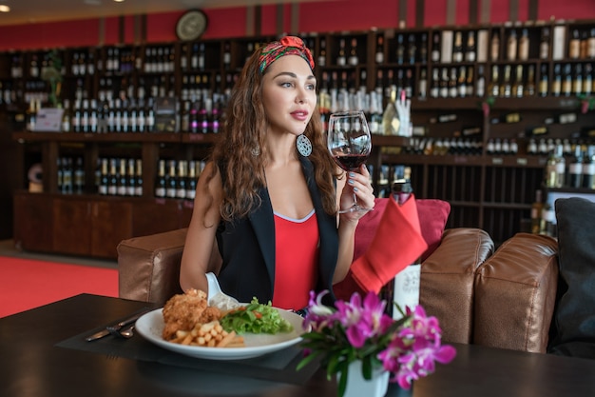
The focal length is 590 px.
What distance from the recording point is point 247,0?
26.0ft

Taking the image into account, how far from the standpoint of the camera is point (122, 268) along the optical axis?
2.05 meters

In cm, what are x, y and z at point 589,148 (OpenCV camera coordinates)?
(307, -52, 615)

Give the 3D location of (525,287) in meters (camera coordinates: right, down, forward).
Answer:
(0.61, 0.24, 1.57)

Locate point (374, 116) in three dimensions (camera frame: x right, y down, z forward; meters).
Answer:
(0.61, -0.64, 4.58)

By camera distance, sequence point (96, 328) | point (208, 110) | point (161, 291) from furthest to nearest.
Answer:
point (208, 110)
point (161, 291)
point (96, 328)

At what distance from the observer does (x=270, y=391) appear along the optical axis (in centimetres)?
91

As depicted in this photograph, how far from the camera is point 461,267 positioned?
5.55ft

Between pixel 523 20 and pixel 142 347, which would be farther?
pixel 523 20

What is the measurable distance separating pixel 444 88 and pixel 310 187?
5.50 metres

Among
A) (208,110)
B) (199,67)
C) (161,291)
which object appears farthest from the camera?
(199,67)

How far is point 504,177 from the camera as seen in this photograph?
6.63 metres

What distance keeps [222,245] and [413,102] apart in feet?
17.9

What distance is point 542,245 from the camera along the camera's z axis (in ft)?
6.49

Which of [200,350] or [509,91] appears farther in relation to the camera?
[509,91]

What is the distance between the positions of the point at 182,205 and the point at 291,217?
357cm

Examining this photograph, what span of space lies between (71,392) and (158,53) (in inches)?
313

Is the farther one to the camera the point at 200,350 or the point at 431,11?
the point at 431,11

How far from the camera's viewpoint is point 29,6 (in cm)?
844

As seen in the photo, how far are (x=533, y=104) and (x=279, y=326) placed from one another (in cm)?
602

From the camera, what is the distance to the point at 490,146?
673 centimetres

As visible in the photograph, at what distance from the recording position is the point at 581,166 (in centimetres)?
433

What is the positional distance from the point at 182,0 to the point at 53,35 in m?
2.65
